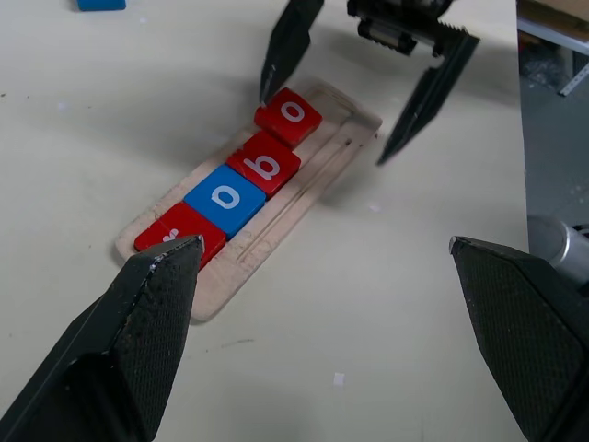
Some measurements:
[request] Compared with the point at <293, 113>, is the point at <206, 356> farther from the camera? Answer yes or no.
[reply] No.
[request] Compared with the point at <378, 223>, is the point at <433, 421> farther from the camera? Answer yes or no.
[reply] No.
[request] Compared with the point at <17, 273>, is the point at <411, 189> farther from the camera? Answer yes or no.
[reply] Yes.
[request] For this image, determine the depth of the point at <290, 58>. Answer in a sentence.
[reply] The range from the camera to the point at <290, 58> is 206 mm.
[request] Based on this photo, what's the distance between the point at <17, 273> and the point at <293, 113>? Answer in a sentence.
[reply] A string stretched from the point at <17, 273> to the point at <293, 113> would measure 160 mm.
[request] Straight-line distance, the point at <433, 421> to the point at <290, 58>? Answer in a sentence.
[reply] The estimated distance from the point at <290, 58> to the point at <433, 421> is 196 mm.
